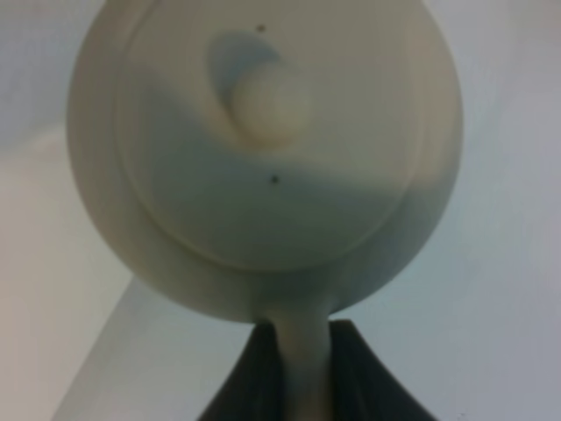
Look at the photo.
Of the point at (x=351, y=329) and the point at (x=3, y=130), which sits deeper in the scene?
point at (x=3, y=130)

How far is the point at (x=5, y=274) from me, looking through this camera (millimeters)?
269

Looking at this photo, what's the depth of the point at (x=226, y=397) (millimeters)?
87

